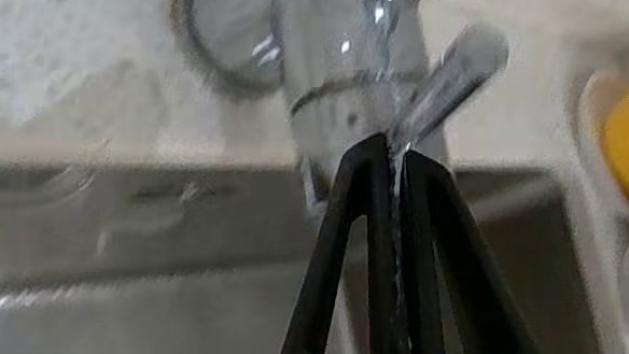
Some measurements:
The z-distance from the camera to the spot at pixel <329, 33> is 0.209 meters.
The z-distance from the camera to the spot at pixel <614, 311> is 0.410 meters.
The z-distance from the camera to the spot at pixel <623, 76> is 0.506 meters.
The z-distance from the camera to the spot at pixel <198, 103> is 0.254 meters.
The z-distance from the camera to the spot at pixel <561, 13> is 0.433 meters.
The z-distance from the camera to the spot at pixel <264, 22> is 0.235 meters.
